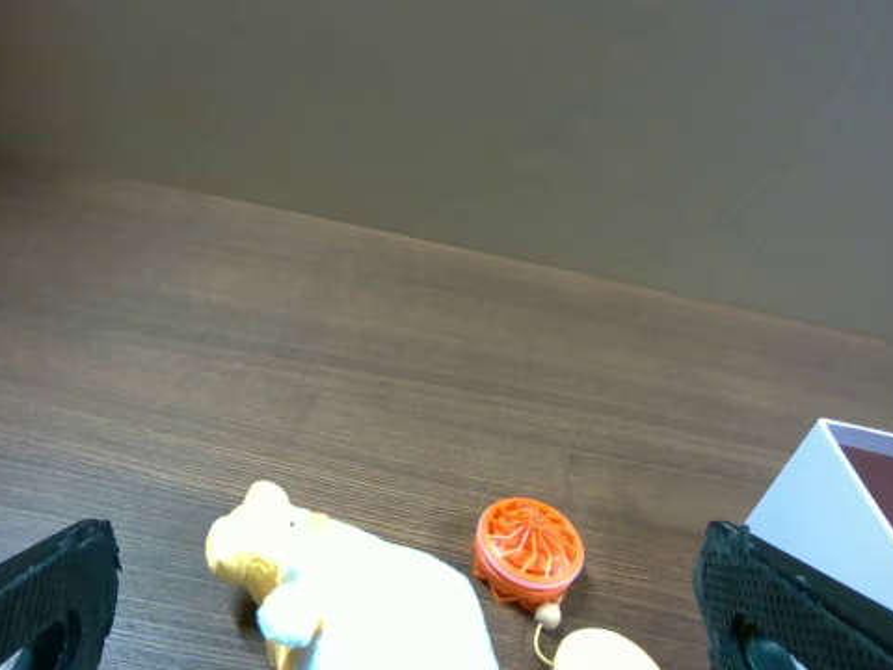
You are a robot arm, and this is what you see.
> Direction to move the orange disc so it's aligned with the gripper (right/left, image frame)?
left
> In the frame, is the container located at [856, 531] to the right or to the left of the orange disc?
right
> I need the container located at [856, 531] at the white toy. Do I move it left or right in the picture?
left
